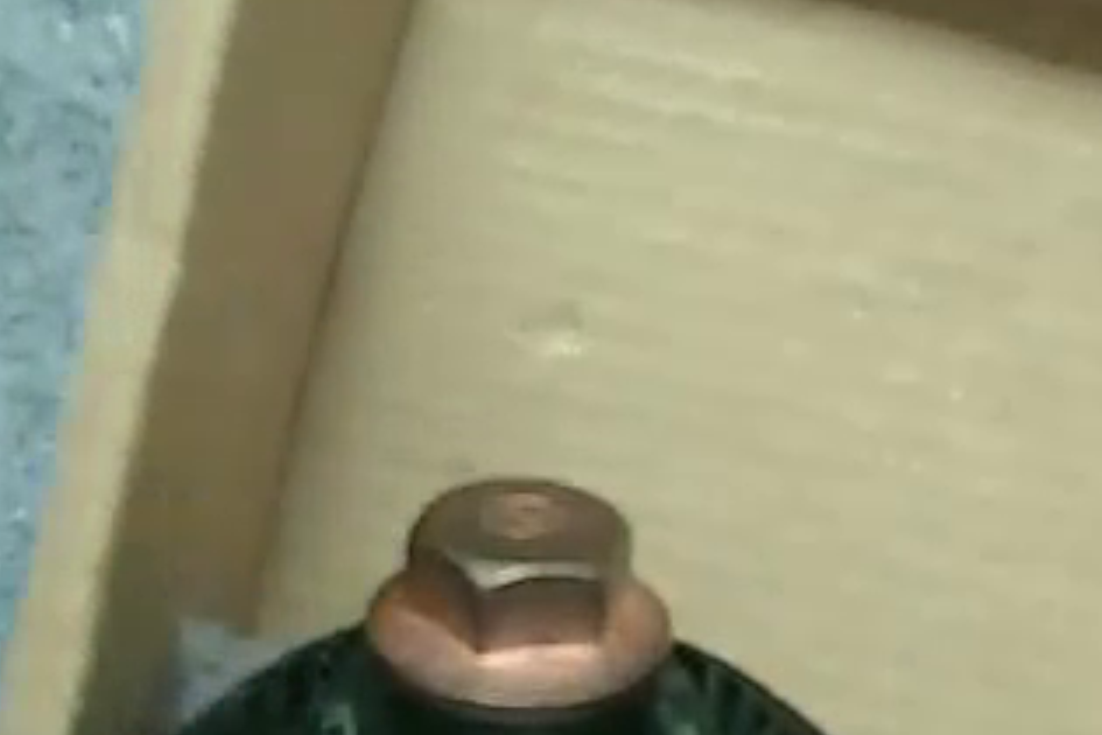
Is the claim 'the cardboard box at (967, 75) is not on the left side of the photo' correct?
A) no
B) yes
B)
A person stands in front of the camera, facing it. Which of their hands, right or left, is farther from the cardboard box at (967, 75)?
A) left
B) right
B)
